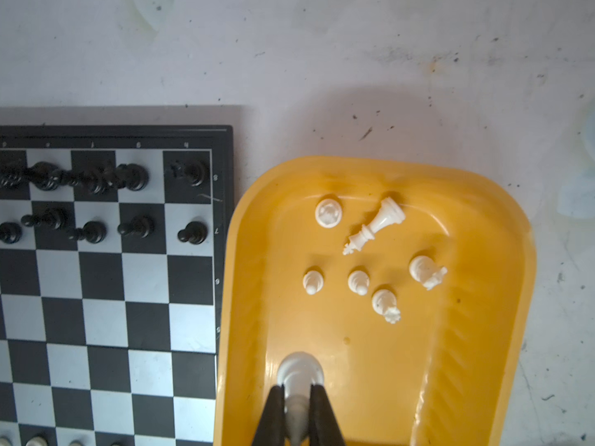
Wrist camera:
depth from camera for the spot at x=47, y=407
0.223 m
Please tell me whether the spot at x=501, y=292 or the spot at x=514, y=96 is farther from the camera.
the spot at x=514, y=96
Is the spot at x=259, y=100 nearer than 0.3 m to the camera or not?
yes
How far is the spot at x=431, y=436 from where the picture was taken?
0.201 m
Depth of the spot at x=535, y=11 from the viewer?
0.193 m
